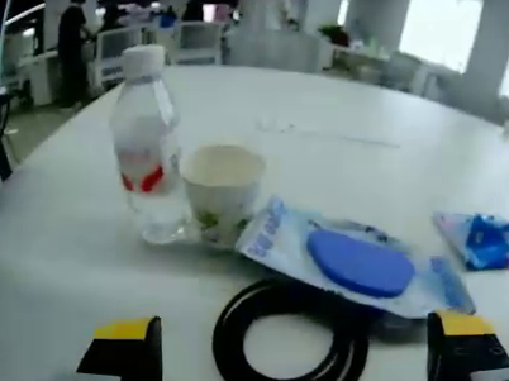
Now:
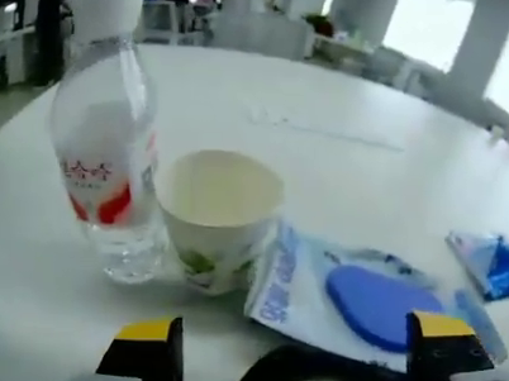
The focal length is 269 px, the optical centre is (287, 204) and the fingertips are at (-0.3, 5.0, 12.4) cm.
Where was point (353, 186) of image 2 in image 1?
[347, 176]
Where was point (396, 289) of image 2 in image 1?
[372, 251]
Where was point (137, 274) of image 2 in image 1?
[164, 236]
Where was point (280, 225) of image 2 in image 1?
[272, 199]
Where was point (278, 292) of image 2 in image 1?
[264, 240]
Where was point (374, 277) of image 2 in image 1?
[351, 241]
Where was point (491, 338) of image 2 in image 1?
[462, 295]
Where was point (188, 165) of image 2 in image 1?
[202, 154]
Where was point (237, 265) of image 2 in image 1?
[235, 220]
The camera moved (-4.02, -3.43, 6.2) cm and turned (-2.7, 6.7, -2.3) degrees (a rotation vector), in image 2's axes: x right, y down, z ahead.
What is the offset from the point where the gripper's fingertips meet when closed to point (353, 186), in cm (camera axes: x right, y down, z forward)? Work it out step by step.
Match in image 1: (347, 176)
Lens distortion: small
Corrected for the turn = (347, 176) rotated by (2.7, -6.7, 2.3) degrees = (316, 166)
Parallax in x = 316 - 353 = -37 px
Pixels from centre = 316 - 287 = 29 px
Depth = (focal length × move right - pixels from centre × move ahead) / parallax = (269 × (-4.02) - 29 × 6.2) / (-37) = (-1081.38 - 179.8) / (-37) = -1261.18 / (-37) = 34.1 cm
Right of the camera ≈ 8.6 cm
Down from the camera ≈ -2.3 cm
Offset = (right, down, depth) - fingertips = (8.6, -2.3, 34.1) - (-0.3, 5.0, 12.4) = (8.9, -7.3, 21.7) cm
Between the fingers? no
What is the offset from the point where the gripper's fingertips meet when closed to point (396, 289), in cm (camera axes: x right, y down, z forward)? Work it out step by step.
Match in image 1: (372, 251)
Lens distortion: too large to triangulate
Depth by eye ≈ 20.2 cm
Right of the camera ≈ 9.0 cm
Down from the camera ≈ 7.0 cm
Offset = (right, down, depth) - fingertips = (9.0, 7.0, 20.2) - (-0.3, 5.0, 12.4) = (9.3, 2.0, 7.8) cm
Between the fingers? no
